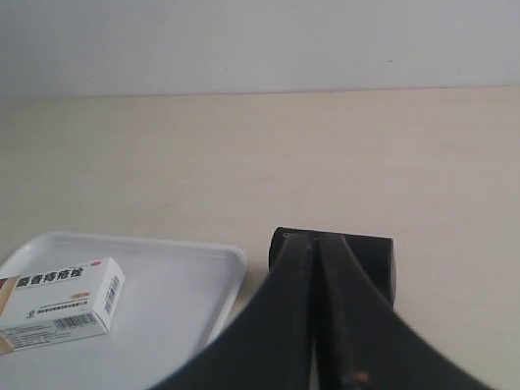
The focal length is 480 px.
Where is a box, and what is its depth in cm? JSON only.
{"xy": [60, 304], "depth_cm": 40.7}
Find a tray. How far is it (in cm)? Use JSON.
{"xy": [186, 288], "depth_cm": 44.4}
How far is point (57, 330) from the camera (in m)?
0.405
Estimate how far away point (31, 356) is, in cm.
40.8
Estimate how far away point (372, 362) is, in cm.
6.7
